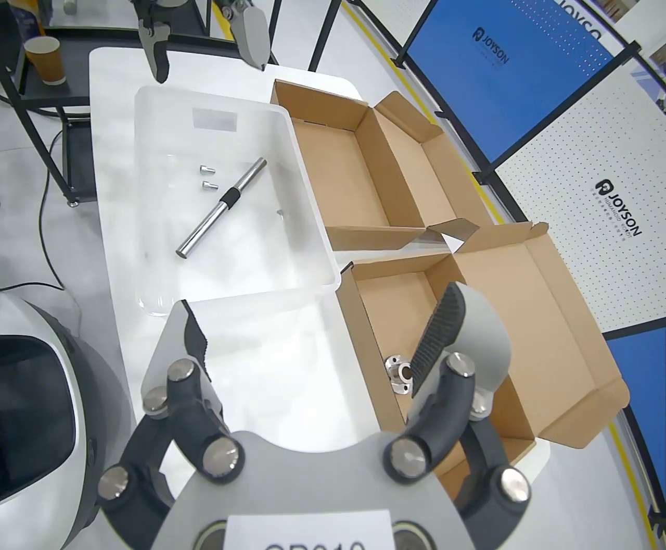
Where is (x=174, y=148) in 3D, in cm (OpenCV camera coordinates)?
(-23.9, -18.9, 37.5)

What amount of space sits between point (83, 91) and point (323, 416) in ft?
3.270

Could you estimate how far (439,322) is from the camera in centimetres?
9.5

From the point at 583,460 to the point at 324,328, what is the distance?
2.157 m

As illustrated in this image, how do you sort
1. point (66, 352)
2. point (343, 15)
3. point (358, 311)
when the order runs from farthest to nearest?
point (343, 15) > point (66, 352) > point (358, 311)

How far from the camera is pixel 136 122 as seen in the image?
10.73 inches

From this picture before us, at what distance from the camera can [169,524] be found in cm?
4.5

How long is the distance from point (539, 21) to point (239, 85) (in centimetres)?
233.2

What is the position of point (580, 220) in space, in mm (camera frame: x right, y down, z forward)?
(1737, -348, 1595)

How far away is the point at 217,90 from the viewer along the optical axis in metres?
0.455

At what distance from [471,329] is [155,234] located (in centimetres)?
36.4

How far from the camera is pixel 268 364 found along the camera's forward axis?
12.51 inches

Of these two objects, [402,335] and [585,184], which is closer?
[402,335]

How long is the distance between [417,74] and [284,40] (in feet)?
4.476

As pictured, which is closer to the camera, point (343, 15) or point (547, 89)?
point (547, 89)

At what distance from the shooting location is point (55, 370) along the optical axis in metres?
0.448

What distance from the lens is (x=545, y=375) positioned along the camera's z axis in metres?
0.389

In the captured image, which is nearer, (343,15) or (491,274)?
(491,274)

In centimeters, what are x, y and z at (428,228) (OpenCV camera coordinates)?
(19.7, -8.0, 48.5)

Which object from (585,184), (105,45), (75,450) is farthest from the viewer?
(585,184)

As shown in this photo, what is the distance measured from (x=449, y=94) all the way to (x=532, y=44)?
0.701 metres

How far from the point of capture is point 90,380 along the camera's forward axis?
528 mm

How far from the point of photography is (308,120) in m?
0.535
